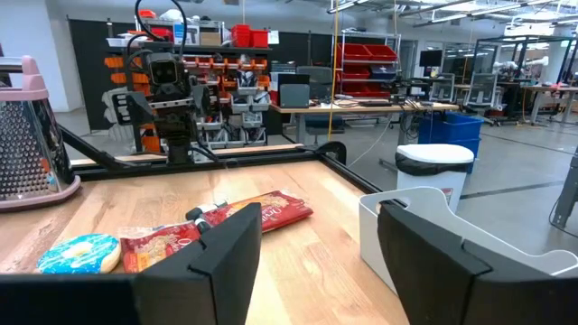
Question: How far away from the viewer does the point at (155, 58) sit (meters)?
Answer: The point at (155, 58) has a depth from the camera of 0.51m.

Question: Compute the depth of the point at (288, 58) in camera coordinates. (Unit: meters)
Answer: In this image, the depth of the point at (288, 58) is roughly 4.20m.

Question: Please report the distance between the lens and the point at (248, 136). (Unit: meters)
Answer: From the viewpoint of this photo, the point at (248, 136) is 2.31m away.

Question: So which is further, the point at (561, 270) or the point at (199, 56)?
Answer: Comparing how far the point at (561, 270) and the point at (199, 56) are from the camera, the farther is the point at (199, 56).

